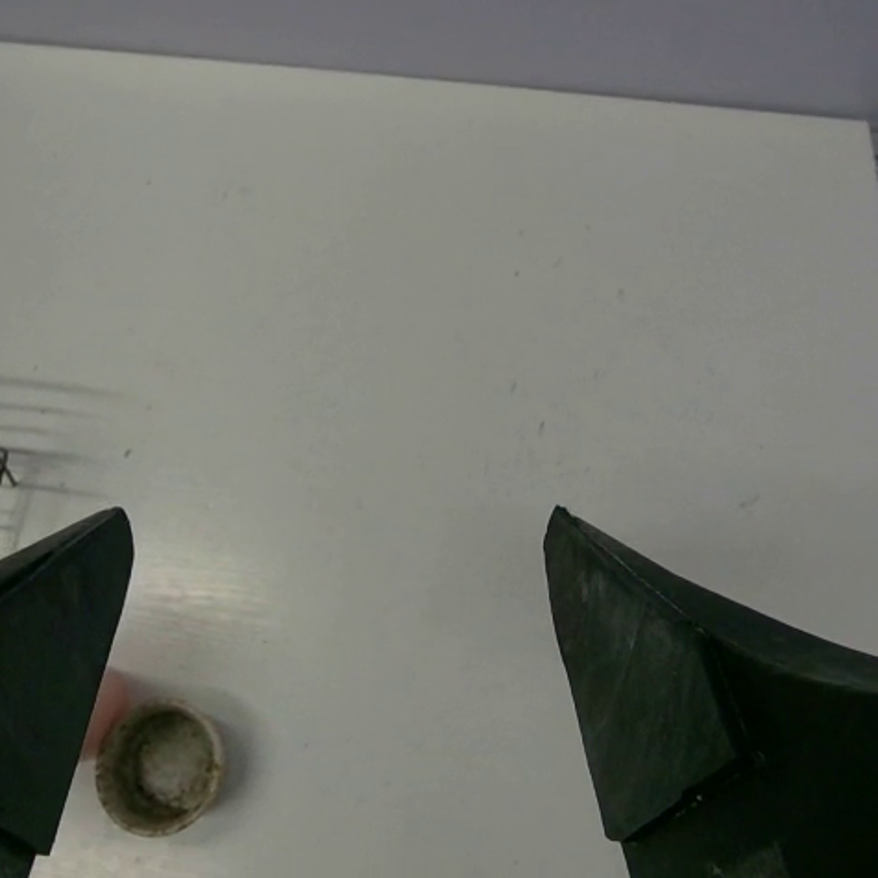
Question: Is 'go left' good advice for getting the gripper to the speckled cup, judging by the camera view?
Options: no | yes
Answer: yes

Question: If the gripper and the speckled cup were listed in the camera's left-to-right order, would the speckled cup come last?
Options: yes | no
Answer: no

